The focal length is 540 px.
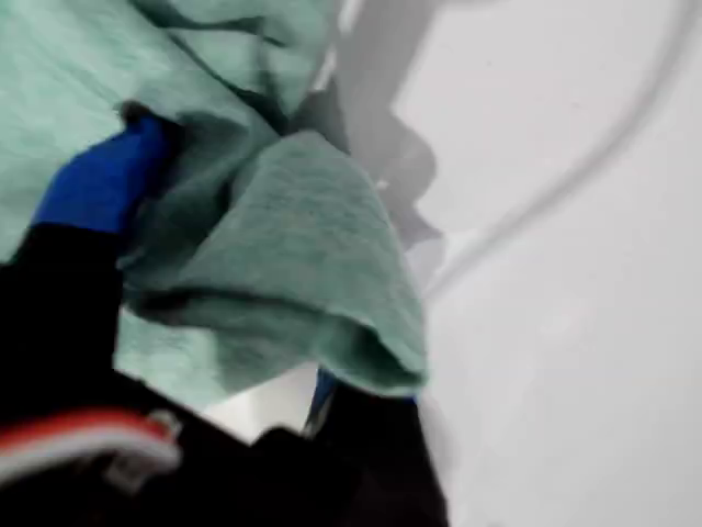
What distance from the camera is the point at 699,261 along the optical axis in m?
0.152

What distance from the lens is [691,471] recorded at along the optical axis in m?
0.187

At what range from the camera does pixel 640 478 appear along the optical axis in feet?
0.630

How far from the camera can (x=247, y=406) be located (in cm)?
21.9

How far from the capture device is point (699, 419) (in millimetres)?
176

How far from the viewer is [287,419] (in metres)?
0.216
